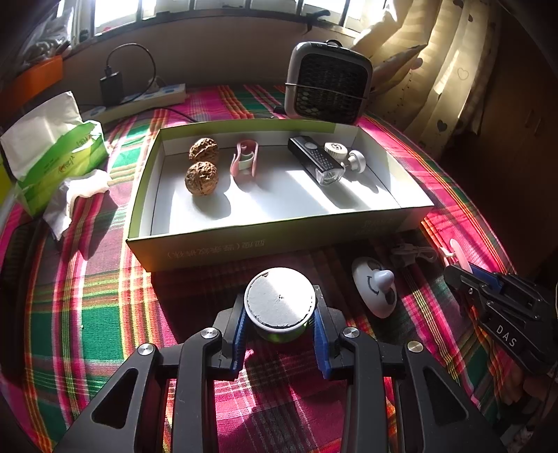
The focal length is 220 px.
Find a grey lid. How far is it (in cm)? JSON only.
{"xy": [279, 302], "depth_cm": 9.8}
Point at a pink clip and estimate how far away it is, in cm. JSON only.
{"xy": [244, 160], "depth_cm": 18.7}
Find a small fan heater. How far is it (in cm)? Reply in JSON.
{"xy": [327, 83], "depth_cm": 22.9}
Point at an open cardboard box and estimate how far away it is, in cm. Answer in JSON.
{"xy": [243, 249], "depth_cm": 13.0}
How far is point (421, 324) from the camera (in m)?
0.128
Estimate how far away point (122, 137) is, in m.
0.228
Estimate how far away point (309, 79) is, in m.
0.229
